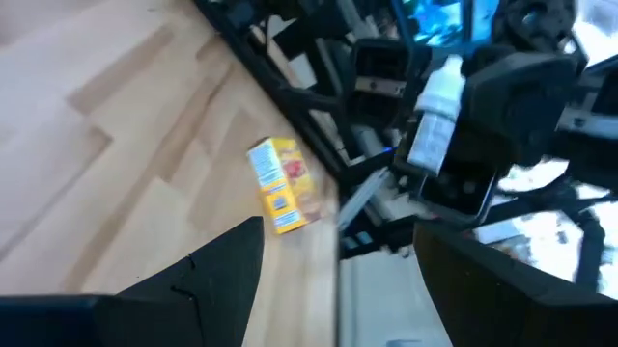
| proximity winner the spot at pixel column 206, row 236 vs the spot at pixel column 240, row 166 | the spot at pixel column 206, row 236 |
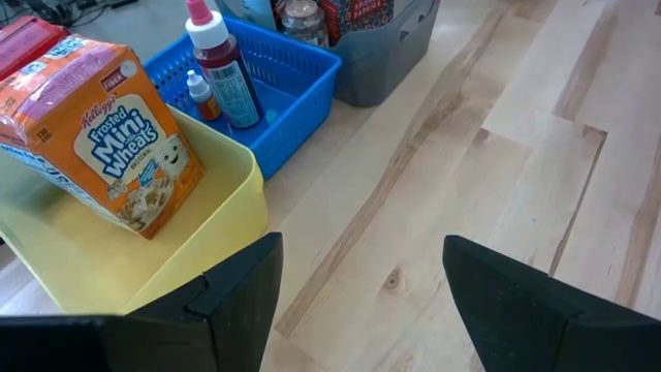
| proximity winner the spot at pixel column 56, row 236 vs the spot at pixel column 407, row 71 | the spot at pixel column 56, row 236 |
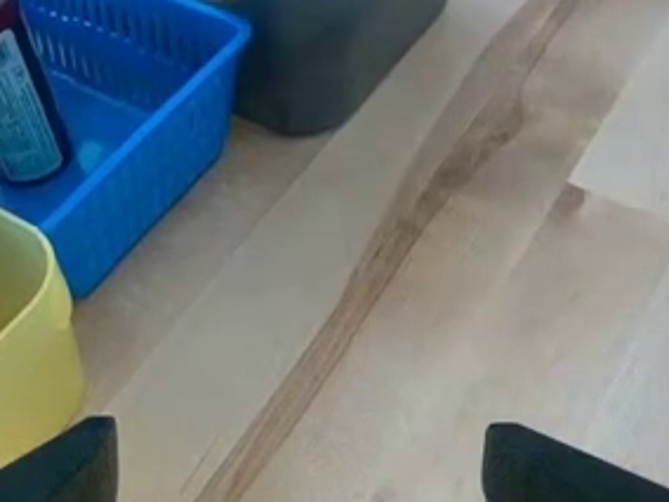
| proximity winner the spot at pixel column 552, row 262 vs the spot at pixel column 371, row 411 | the spot at pixel column 371, row 411 |
